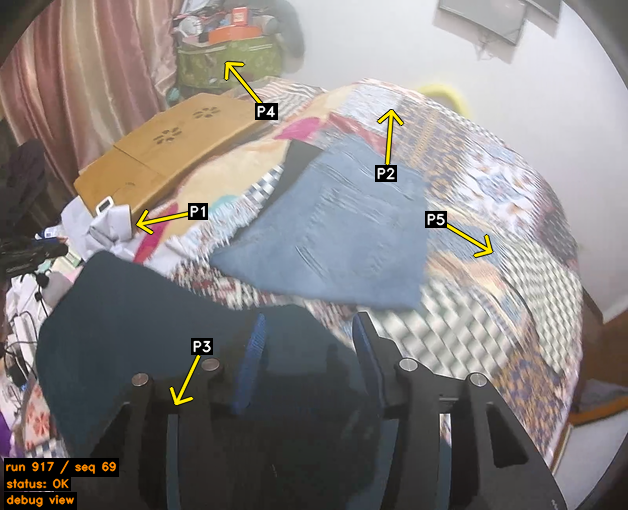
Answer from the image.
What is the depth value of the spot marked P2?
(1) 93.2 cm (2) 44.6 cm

2

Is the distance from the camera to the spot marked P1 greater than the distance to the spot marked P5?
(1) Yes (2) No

1

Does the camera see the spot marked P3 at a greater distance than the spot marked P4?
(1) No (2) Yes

1

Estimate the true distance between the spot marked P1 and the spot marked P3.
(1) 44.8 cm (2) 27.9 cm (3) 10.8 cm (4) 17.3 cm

1

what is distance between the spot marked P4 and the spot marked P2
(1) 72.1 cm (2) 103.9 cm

2

